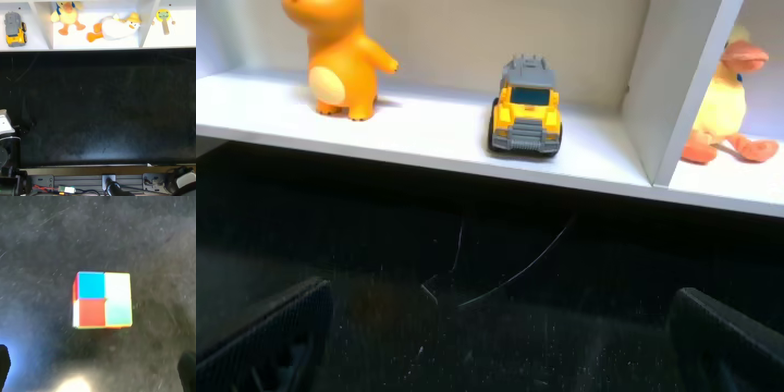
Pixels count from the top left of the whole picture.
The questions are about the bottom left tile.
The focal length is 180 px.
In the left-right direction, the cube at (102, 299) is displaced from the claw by 0.6 cm to the right.
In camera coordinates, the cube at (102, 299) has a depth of 16.2 cm.
